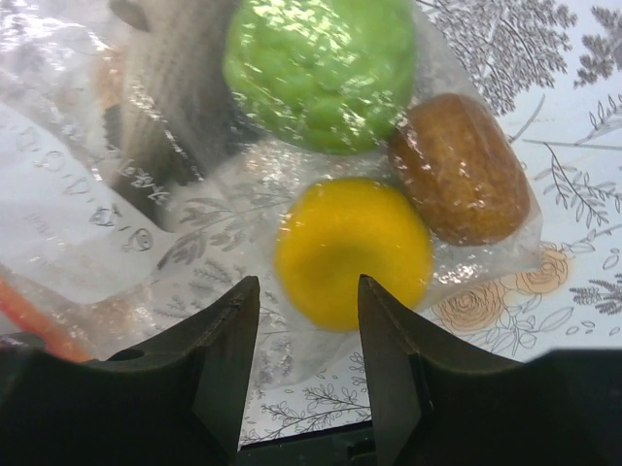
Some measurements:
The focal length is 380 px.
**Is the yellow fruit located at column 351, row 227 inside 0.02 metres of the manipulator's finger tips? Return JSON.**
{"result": false}

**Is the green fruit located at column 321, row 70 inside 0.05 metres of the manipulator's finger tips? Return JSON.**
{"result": false}

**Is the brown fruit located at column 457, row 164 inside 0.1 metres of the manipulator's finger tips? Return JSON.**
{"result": true}

